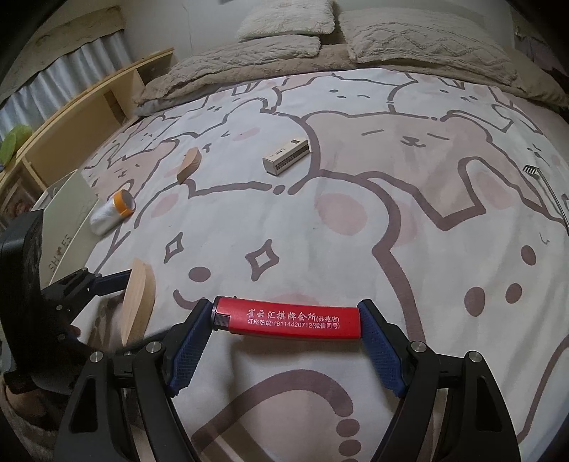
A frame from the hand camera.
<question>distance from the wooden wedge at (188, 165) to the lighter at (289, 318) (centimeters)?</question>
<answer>~27.5 centimeters</answer>
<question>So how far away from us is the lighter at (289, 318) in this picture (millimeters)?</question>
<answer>Close to 104 millimeters.</answer>
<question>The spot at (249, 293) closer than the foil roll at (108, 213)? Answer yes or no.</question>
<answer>Yes.</answer>
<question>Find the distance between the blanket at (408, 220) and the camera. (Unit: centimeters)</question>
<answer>15.4 centimeters from the camera.</answer>
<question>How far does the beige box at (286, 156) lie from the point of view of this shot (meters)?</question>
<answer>Looks like 0.222 meters.</answer>
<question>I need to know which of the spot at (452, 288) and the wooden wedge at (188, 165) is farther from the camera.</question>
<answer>The wooden wedge at (188, 165) is more distant.</answer>
